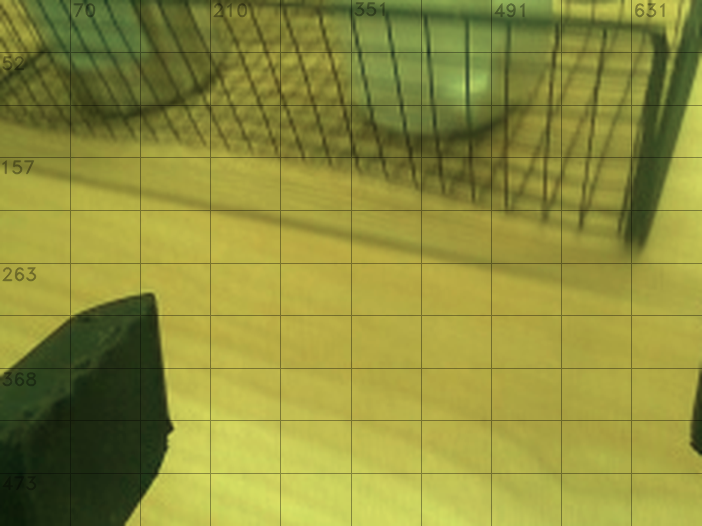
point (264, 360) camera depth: 0.215 m
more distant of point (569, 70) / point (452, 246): Point (569, 70)
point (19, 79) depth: 0.403 m
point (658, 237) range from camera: 0.219 m
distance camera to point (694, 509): 0.155 m
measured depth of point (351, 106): 0.313 m
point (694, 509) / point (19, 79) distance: 0.416 m
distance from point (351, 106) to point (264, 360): 0.148 m
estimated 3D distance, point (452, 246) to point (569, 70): 0.114 m
